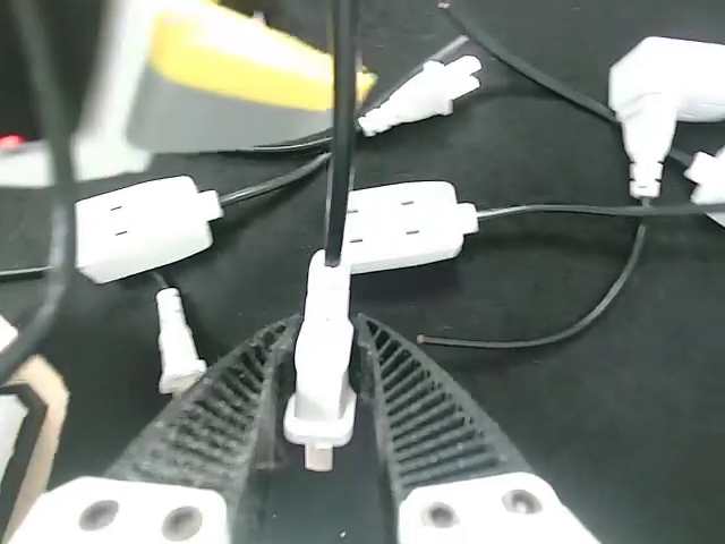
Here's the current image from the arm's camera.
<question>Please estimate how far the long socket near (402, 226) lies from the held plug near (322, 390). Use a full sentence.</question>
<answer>A string stretched from the long socket near (402, 226) to the held plug near (322, 390) would measure 3.7 in.</answer>
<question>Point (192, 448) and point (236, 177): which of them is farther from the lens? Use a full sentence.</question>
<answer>Between point (192, 448) and point (236, 177), the more distant from the lens is point (236, 177).</answer>
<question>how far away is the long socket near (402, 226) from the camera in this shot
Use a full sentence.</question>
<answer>The long socket near (402, 226) lies at roughly 7.7 in from the camera.</answer>
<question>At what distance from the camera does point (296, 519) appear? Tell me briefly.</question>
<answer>Point (296, 519) lies at roughly 7.5 in from the camera.</answer>
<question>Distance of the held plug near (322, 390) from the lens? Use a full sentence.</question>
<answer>The distance from the camera to the held plug near (322, 390) comes out to 4.6 in.</answer>
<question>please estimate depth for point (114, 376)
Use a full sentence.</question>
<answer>The estimated depth of point (114, 376) from the camera is 8.0 in.</answer>
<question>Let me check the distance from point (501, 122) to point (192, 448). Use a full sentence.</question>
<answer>A string stretched from point (501, 122) to point (192, 448) would measure 7.5 in.</answer>
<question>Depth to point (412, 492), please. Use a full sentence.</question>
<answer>The distance from the camera to point (412, 492) comes out to 3.0 in.</answer>
